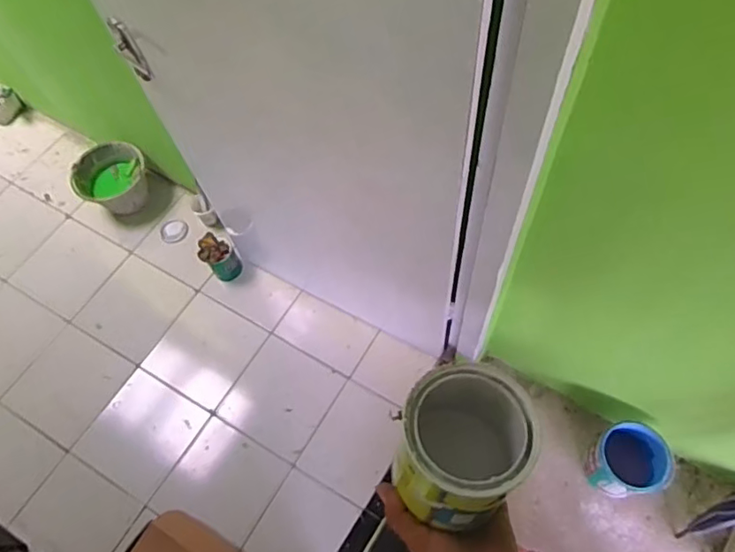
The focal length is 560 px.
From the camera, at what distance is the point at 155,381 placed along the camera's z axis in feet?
6.29

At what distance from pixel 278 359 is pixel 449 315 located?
2.122 ft

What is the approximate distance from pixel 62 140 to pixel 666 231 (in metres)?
2.36

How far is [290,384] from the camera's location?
6.114ft

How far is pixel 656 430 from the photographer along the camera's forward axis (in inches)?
59.58

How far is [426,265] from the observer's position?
1.52 metres

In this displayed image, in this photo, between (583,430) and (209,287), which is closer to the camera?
(583,430)

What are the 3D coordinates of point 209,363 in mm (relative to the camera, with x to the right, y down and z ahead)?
(-552, 306, 1997)

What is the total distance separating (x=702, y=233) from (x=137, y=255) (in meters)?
1.84

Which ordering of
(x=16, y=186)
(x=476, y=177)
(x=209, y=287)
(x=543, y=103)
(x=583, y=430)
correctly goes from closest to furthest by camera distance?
(x=543, y=103)
(x=476, y=177)
(x=583, y=430)
(x=209, y=287)
(x=16, y=186)

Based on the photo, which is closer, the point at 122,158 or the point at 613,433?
the point at 613,433

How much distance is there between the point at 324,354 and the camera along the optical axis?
1883mm

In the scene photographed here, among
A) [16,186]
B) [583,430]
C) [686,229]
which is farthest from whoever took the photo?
[16,186]

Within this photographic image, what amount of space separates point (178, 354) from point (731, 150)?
175.3 cm

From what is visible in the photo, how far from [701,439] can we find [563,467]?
400 mm

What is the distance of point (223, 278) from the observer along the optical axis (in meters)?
2.00

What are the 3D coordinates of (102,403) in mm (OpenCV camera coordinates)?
(-879, 425, 1907)

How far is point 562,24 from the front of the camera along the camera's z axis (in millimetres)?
626

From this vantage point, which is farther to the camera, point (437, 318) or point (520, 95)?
point (437, 318)

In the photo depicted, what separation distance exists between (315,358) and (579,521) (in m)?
0.95

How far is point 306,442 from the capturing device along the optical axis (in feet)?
5.78

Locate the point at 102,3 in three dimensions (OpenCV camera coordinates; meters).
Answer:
(-0.506, -0.521, 1.101)

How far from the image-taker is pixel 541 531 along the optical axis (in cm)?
157.0
